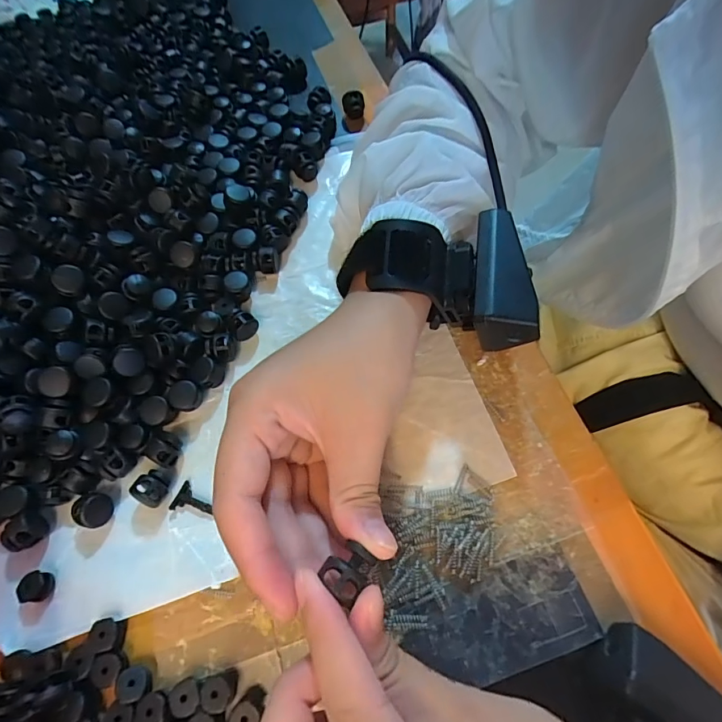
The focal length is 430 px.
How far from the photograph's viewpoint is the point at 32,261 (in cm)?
23.9

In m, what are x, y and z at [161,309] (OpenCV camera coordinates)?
(-0.121, -0.032, 0.260)

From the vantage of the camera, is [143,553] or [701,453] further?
[701,453]

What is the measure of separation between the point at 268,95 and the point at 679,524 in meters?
0.453

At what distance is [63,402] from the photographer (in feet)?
0.737

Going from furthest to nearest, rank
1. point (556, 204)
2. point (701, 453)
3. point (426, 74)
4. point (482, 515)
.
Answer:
point (556, 204) > point (701, 453) > point (426, 74) > point (482, 515)

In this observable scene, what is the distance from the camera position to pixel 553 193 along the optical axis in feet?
1.399

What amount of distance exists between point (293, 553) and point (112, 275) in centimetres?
19.6

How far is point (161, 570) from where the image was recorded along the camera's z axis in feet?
0.703

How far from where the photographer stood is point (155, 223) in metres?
0.270

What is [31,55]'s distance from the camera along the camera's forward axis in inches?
14.61

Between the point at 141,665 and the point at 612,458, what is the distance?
1.117 ft

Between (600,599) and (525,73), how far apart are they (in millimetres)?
282

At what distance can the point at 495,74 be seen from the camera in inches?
9.83

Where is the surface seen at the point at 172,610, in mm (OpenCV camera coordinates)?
(-92, 122, 208)

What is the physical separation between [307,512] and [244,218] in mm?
195

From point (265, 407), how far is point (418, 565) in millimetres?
114

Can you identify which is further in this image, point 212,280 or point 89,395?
point 212,280

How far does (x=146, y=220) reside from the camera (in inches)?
10.61

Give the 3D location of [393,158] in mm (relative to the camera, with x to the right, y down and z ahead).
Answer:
(17, -108, 228)

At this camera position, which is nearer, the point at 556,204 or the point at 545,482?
the point at 545,482

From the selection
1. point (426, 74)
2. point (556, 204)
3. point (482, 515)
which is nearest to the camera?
point (482, 515)

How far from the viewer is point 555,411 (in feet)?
0.790
